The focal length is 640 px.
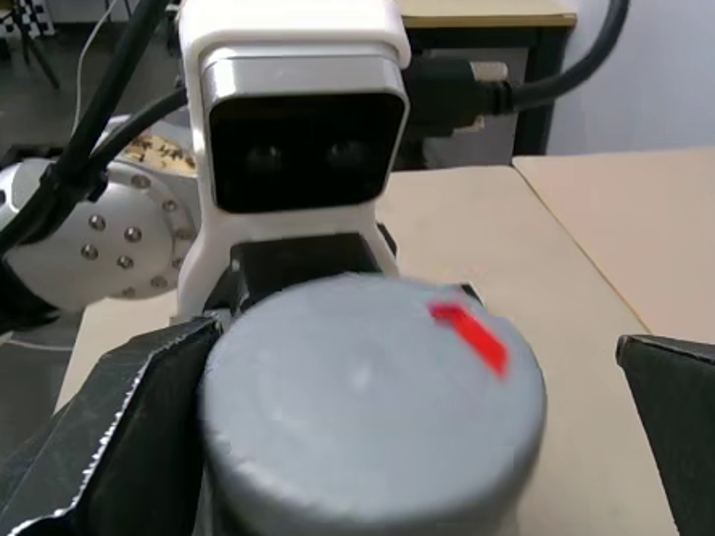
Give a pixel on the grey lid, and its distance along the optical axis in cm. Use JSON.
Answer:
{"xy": [371, 406], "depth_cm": 8.1}

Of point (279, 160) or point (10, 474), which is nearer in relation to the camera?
point (10, 474)

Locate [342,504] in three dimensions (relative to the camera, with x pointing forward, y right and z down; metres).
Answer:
(0.070, -0.002, 0.026)

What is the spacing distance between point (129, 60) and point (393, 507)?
0.119 meters

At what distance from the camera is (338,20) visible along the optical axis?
0.136 m

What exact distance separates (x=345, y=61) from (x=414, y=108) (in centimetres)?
2.4

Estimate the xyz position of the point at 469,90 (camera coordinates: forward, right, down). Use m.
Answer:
(0.152, 0.027, -0.042)

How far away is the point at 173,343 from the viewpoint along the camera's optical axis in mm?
82

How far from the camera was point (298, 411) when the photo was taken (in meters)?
0.080

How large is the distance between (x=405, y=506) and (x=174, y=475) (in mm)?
27

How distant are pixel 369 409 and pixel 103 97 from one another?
10.7 cm

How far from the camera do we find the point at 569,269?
1.707 feet

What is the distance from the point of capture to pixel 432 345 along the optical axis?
89mm

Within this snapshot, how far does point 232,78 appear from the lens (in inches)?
5.00

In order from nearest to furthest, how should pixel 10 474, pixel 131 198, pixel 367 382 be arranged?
pixel 10 474 < pixel 367 382 < pixel 131 198

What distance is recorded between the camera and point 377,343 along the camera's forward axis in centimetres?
9.0

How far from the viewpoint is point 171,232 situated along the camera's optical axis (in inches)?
8.97
